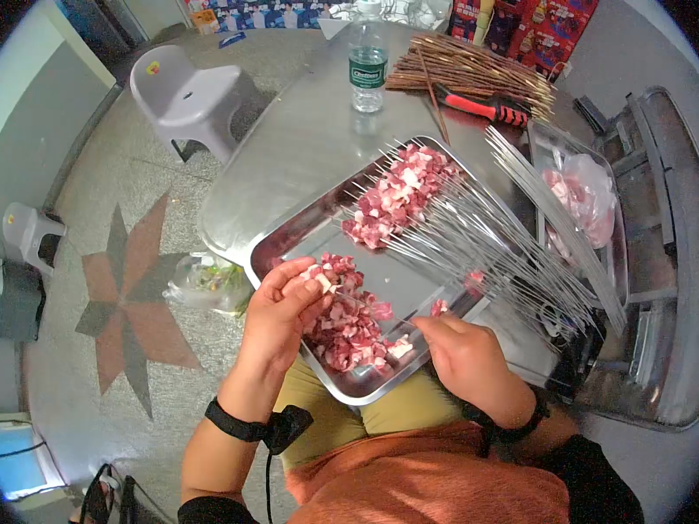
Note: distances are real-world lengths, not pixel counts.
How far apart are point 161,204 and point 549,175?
1404 mm

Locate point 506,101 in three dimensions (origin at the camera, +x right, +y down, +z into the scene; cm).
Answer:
(32.6, -33.6, 41.4)

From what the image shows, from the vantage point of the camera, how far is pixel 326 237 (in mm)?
394

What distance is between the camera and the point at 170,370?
0.852 m

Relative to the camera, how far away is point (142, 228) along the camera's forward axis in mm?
1007

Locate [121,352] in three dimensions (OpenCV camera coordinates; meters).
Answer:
(-1.087, 0.423, 0.880)

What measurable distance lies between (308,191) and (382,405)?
14.51 inches

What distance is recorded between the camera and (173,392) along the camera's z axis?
82.2 cm

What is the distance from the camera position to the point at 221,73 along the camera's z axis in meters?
0.900

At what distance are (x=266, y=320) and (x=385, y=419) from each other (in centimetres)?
30.0

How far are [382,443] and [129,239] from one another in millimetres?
1412

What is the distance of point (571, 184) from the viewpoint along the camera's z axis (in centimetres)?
32.1

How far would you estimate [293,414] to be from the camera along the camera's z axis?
10.50 inches

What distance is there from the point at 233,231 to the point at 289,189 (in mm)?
115

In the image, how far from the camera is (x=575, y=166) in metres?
0.320

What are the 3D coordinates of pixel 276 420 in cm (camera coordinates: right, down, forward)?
(-8.2, 17.8, 25.6)

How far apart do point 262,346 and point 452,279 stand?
28.9cm

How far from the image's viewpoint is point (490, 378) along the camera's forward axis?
8.29 inches
